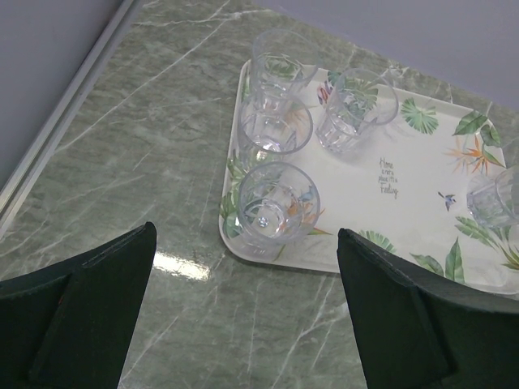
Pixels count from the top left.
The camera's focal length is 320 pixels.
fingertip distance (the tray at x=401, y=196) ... 37.2 cm
